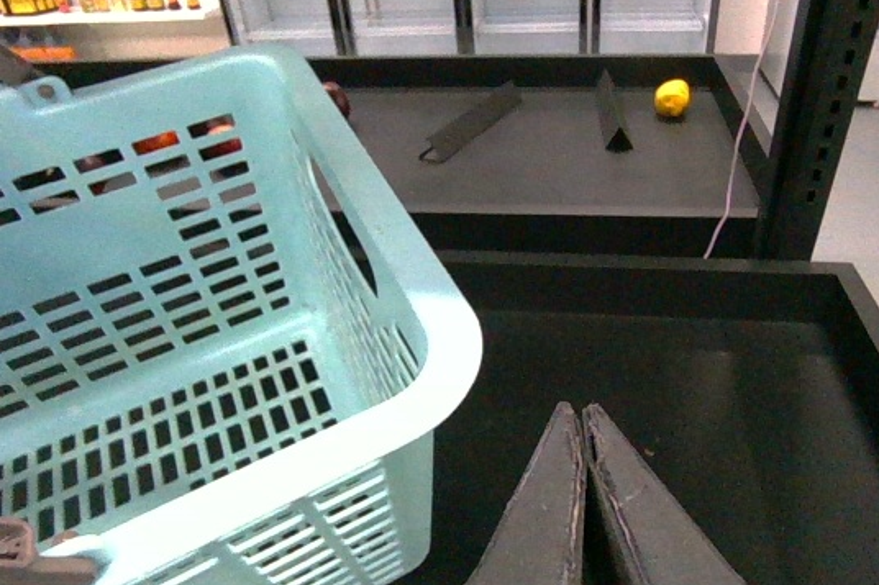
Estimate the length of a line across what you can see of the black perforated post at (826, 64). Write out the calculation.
Physical size ≈ 7.2 cm
Edge pixels: (790, 54), (861, 75)
Size in pixels = √((861 - 790)² + (75 - 54)²) = 74 px
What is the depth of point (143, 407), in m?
0.432
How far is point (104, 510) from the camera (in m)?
0.383
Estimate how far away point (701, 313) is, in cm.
78.7
